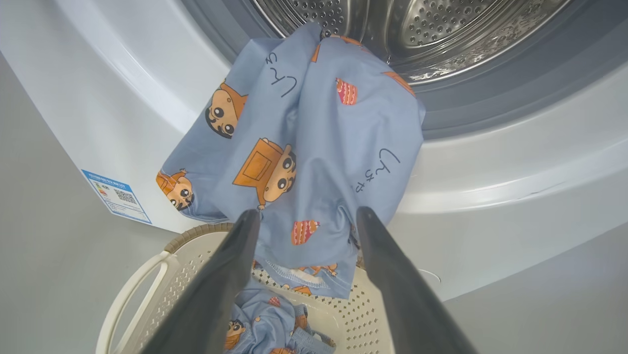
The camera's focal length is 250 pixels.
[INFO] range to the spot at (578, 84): 0.152 m
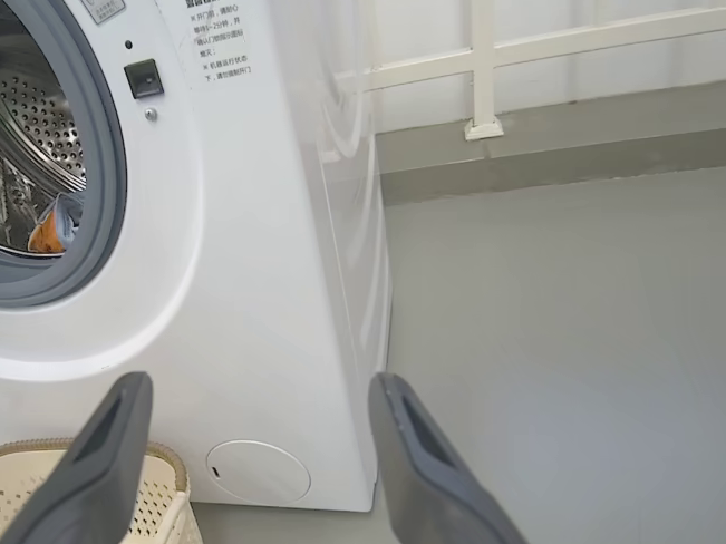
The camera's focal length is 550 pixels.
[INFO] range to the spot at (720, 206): 0.980 m
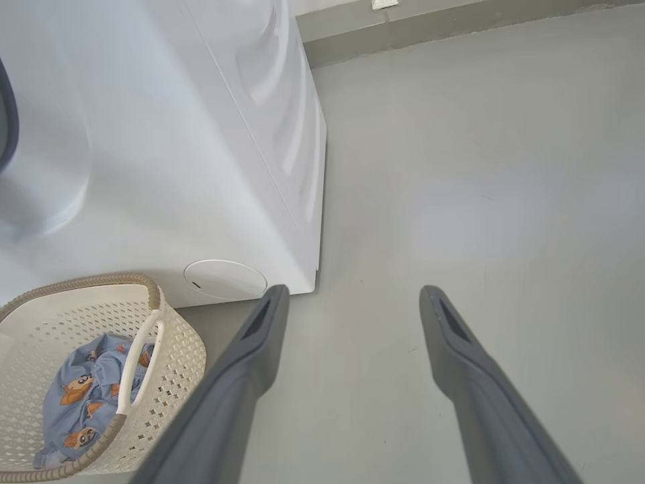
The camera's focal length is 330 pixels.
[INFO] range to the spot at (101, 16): 0.206 m
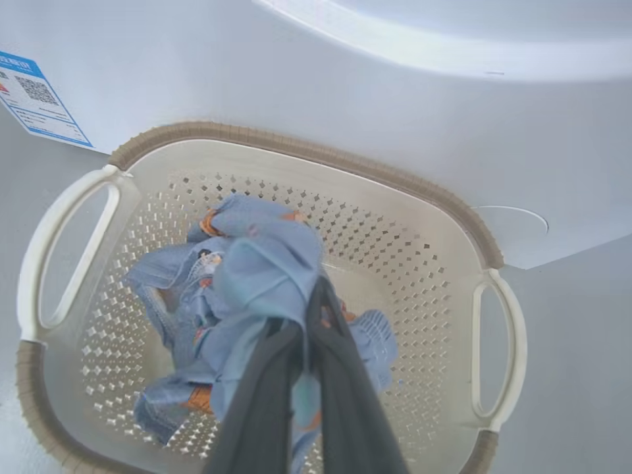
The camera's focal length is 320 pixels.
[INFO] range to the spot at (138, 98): 0.240 m
